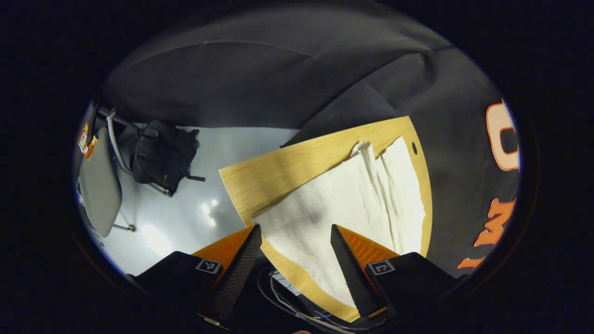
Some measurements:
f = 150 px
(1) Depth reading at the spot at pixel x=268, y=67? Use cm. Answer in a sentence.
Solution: The spot at pixel x=268, y=67 sits about 39.9 centimeters away.
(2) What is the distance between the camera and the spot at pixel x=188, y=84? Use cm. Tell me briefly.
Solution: 35.5 centimeters from the camera.
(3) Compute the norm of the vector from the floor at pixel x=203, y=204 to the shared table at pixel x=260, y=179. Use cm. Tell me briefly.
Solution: Close to 87.3 centimeters.
